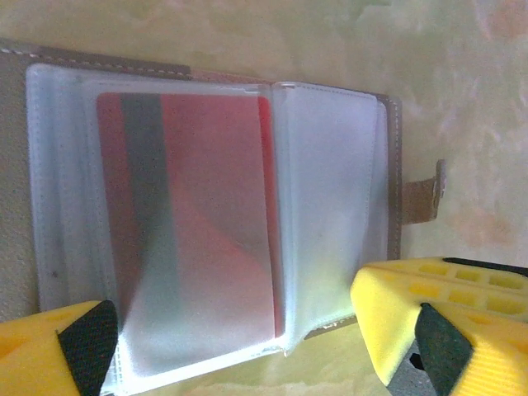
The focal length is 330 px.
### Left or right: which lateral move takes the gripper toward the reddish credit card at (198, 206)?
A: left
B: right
A

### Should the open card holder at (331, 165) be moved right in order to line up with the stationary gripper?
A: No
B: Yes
A

